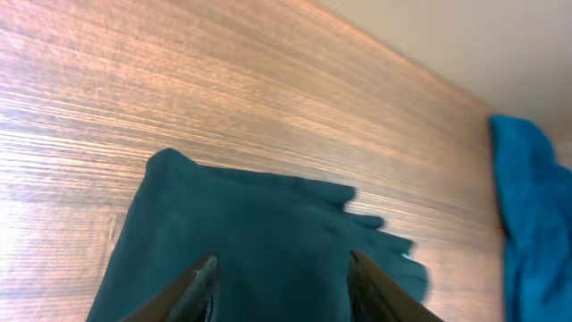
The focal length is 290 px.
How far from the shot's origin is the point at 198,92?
242 millimetres

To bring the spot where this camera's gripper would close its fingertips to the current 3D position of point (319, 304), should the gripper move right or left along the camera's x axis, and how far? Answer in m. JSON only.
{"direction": "right", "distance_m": 0.028}

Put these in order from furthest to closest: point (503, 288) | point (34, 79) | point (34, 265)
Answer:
point (503, 288), point (34, 79), point (34, 265)

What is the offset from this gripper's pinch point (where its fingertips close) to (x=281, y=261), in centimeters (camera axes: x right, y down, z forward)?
(-0.4, 4.8, 14.2)

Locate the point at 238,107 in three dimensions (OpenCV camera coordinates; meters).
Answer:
(-0.044, -0.048, 0.259)

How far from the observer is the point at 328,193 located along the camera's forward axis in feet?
0.93

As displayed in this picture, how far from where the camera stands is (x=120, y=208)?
0.19 metres

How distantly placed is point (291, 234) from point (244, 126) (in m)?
0.10

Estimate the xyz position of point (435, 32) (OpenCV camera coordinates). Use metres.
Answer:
(0.203, -0.176, 0.393)

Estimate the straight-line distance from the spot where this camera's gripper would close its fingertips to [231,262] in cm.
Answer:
13.6

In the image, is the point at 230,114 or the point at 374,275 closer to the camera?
the point at 374,275

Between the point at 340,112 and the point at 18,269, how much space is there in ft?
0.96

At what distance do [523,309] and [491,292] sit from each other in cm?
5.4

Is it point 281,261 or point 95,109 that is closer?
point 95,109

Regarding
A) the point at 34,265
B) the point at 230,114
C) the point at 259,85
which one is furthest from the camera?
the point at 259,85

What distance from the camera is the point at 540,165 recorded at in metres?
0.57

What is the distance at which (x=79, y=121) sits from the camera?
19.1 centimetres

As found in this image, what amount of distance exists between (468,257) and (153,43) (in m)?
0.45

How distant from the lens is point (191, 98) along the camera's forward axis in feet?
0.78

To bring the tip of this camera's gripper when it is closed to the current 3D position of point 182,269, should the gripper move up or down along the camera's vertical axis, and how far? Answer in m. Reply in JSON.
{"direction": "down", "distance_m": 0.041}

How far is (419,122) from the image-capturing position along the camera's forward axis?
414 mm

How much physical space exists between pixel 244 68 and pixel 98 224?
0.18 metres

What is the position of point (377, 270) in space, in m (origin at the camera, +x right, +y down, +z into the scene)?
(0.024, 0.029, 0.077)

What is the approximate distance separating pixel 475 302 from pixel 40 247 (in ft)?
1.52

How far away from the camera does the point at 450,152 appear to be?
440mm

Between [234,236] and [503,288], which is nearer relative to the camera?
[234,236]

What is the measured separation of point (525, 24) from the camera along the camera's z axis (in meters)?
0.38
